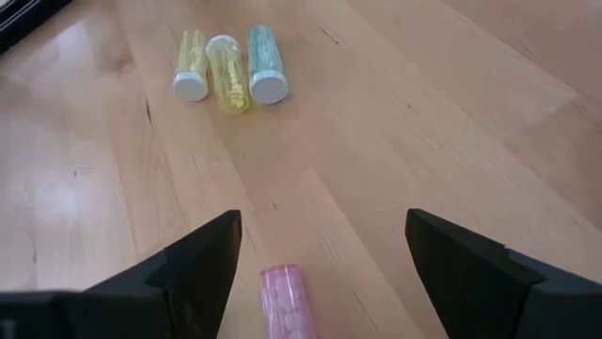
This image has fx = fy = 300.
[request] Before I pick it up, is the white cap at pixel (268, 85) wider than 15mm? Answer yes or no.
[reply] Yes
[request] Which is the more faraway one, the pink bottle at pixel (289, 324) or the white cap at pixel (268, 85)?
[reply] The white cap
